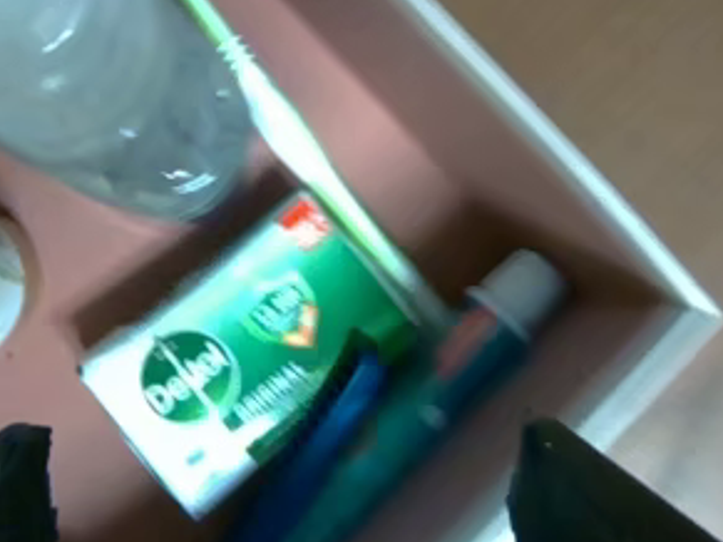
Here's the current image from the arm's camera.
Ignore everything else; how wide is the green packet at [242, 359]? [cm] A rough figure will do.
roughly 5 cm

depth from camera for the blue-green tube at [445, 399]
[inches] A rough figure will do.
Estimated at 9 in.

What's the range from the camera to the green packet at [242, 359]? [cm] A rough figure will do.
Its depth is about 24 cm.

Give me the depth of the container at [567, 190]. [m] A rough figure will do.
I'd say 0.19 m.

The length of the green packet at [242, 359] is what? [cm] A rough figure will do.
Looks like 9 cm.

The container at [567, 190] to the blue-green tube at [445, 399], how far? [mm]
Approximately 78 mm.

